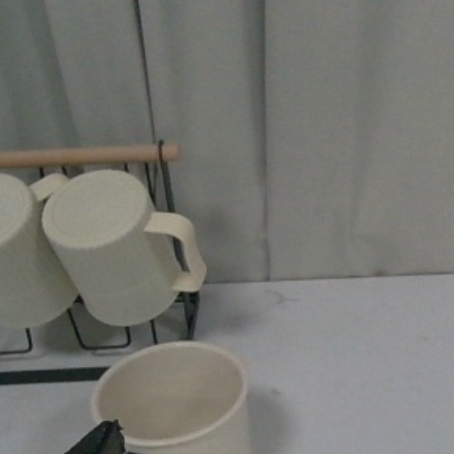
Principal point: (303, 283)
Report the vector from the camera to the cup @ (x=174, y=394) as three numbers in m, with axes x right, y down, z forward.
-0.090, 0.077, 0.436
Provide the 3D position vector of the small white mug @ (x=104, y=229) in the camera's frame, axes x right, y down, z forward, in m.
-0.133, -0.036, 0.422
